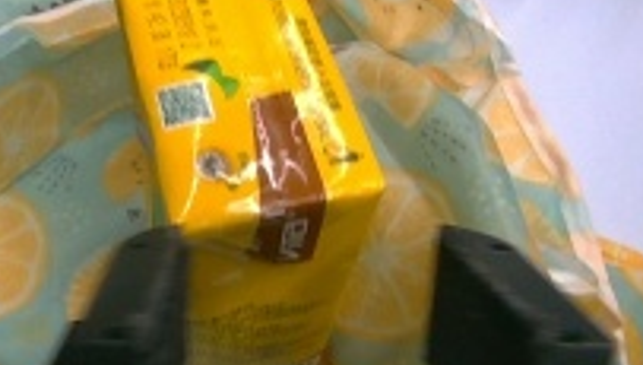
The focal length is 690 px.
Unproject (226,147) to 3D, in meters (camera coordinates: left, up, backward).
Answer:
(0.017, 0.006, -0.124)

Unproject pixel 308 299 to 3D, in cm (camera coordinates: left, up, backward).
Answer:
(0.3, -2.7, -15.6)

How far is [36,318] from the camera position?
20.8cm

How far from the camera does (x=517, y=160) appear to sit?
0.779 ft

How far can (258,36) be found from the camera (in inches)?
5.51

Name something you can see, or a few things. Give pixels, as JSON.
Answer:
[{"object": "brown band", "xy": [289, 179]}]

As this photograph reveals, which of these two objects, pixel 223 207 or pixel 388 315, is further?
pixel 388 315

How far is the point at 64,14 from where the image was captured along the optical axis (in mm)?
192

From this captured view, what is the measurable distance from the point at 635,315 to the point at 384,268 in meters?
0.085

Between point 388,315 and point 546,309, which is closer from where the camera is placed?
point 546,309

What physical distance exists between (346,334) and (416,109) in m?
0.065

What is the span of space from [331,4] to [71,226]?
0.111 m

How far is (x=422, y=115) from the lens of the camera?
192mm

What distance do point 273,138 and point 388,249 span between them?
0.225 feet

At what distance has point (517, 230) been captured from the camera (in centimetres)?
16.0

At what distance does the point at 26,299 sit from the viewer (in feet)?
0.689

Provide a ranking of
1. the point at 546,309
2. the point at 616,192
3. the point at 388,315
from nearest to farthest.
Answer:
the point at 546,309 → the point at 388,315 → the point at 616,192

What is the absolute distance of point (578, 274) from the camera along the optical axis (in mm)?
170
